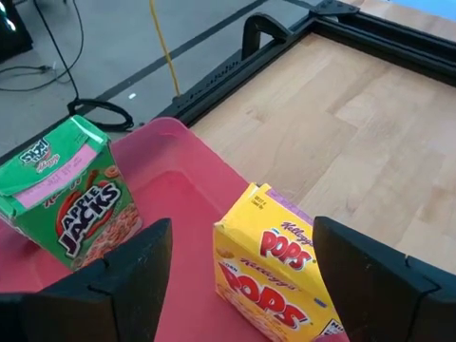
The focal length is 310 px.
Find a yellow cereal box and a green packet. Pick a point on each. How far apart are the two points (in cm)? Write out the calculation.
Yellow cereal box: at (270, 283), depth ≈ 17.1 cm
Green packet: at (56, 193), depth ≈ 19.0 cm
Offset across the image ≈ 13.8 cm
Depth offset = 19.0 - 17.1 = 1.9 cm
Distance = sqrt(offset across the image^2 + depth offset^2) = sqrt(13.8^2 + 1.9^2) = 13.9 cm
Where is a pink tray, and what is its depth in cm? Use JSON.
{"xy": [185, 186], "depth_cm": 32.0}
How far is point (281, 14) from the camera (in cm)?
222.0
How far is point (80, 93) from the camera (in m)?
1.751
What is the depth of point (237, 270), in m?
0.180
